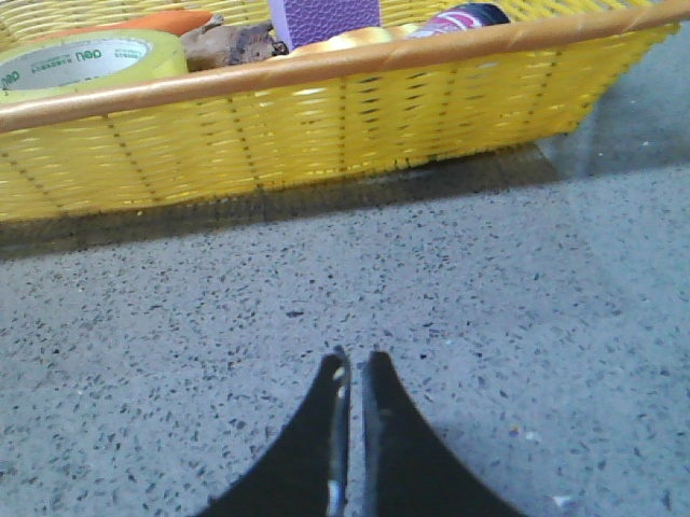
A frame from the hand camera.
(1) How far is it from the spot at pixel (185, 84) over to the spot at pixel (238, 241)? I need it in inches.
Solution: 2.8 in
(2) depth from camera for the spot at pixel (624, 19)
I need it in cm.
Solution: 18.8 cm
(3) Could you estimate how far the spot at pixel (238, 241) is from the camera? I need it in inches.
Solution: 9.1 in
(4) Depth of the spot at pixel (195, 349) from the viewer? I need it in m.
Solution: 0.184 m
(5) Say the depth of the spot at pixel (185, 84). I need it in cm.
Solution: 18.6 cm
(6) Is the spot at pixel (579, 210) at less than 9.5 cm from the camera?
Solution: No
